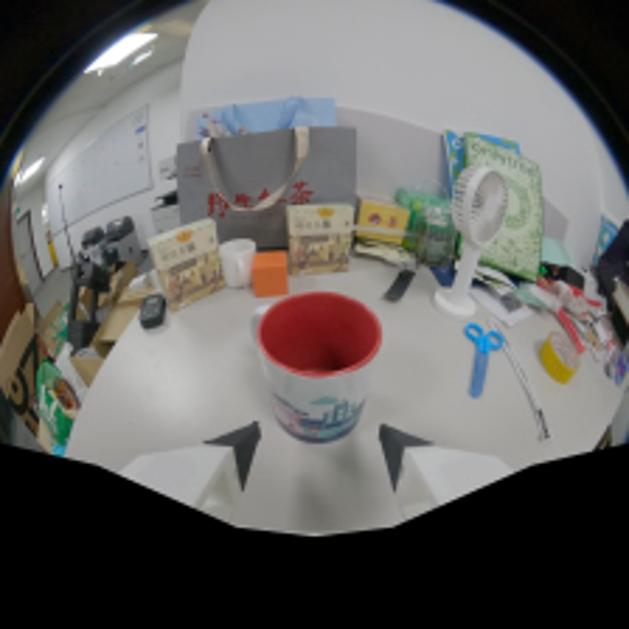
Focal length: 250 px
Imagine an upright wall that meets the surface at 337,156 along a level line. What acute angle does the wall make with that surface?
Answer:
around 2 degrees
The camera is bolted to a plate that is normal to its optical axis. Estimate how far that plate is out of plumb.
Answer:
around 38 degrees
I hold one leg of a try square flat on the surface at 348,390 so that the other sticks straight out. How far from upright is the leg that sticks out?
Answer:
around 90 degrees
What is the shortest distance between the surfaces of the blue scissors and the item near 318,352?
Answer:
around 0.124 m
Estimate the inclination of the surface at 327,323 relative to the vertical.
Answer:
around 2 degrees
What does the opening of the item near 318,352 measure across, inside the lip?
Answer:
around 0.074 m
